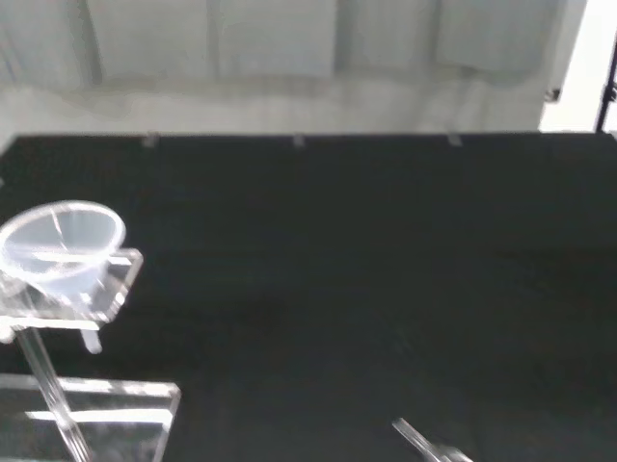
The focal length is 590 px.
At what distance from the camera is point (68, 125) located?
1385 millimetres

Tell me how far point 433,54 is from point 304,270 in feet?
2.44

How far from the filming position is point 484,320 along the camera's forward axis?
0.68 meters

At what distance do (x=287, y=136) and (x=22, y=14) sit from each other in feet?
2.04

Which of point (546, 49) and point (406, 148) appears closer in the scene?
point (406, 148)

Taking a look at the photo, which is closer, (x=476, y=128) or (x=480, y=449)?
(x=480, y=449)

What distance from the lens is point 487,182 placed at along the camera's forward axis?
917 millimetres

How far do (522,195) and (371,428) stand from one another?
47.7 cm

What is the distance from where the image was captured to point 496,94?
1.37m

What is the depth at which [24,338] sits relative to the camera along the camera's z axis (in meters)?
0.49

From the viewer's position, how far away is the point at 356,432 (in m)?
0.56

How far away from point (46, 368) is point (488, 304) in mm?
475

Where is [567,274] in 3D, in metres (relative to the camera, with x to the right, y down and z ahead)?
(0.319, 0.054, 0.740)

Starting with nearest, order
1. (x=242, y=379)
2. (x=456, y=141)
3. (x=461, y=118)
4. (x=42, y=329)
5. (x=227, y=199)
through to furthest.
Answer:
(x=242, y=379) < (x=42, y=329) < (x=227, y=199) < (x=456, y=141) < (x=461, y=118)

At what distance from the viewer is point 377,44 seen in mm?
1269

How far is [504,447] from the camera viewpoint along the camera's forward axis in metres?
0.55

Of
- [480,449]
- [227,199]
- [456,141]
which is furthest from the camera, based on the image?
[456,141]

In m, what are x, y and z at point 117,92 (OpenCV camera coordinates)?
(-0.436, -0.314, 1.335)

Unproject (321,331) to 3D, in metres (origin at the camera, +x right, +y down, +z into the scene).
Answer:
(0.012, 0.113, 0.664)

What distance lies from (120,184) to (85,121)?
0.54 m

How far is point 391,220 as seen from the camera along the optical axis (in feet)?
2.75

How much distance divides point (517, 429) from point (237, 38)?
3.149 feet

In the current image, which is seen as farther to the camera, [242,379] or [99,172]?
[99,172]
